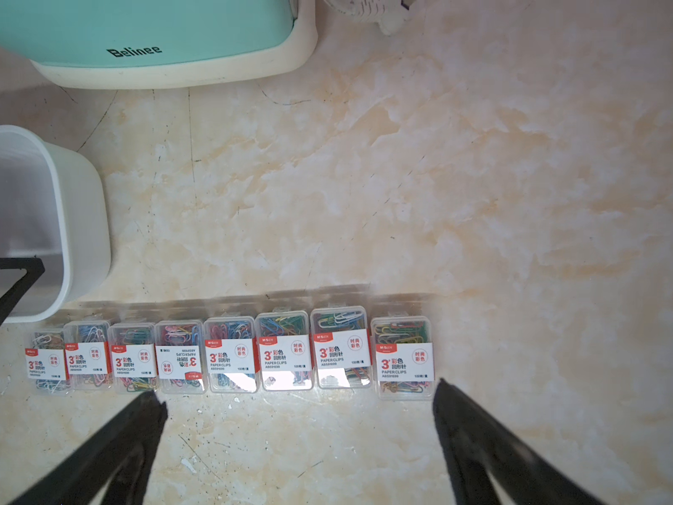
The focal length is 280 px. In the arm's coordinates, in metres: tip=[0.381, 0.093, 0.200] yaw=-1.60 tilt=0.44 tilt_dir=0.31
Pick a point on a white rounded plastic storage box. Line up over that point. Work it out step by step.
White rounded plastic storage box: pixel (33, 184)
Going straight down, the gripper lands at: (329, 290)
Offset right in the picture ≈ -0.332 m
Offset up in the picture ≈ 0.100 m
Picture right, in the arm's axes = (cos(yaw), sin(yaw)) = (cos(-1.60), sin(-1.60)) = (-0.029, -1.000)
Picture up, in the arm's axes = (-sin(yaw), cos(yaw)) = (1.000, -0.029)
Move = offset right × picture right + offset up × picture up = -0.332 × (-0.029, -1.000) + 0.100 × (1.000, -0.029) = (0.110, 0.329) m
New position = tip + move = (0.381, 0.093) + (0.110, 0.329) = (0.491, 0.422) m
Distance to move = √(0.110² + 0.329²) = 0.347 m
Lined up to begin with (within 0.02 m)? 0.347 ≥ 0.02, so no
